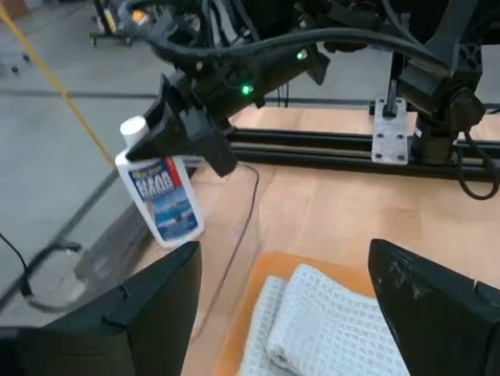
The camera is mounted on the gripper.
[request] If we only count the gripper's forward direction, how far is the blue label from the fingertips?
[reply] 265 millimeters
